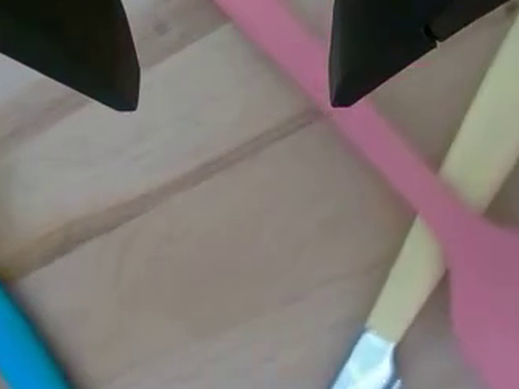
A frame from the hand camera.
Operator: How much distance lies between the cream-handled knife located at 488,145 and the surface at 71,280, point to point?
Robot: 5.8 in.
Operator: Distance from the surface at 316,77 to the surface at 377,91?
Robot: 0.8 in.
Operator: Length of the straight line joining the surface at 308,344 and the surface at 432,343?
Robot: 1.4 in.
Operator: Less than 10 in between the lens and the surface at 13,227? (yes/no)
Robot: Yes.
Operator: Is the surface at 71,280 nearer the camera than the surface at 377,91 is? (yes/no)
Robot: No.
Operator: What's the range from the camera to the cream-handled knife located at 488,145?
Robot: 5.5 in.
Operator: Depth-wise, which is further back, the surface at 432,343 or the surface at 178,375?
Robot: The surface at 178,375.
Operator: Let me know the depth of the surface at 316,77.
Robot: 6.3 in.
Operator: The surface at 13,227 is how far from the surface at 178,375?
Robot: 3.5 in.
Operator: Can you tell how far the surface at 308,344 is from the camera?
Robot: 6.0 in.
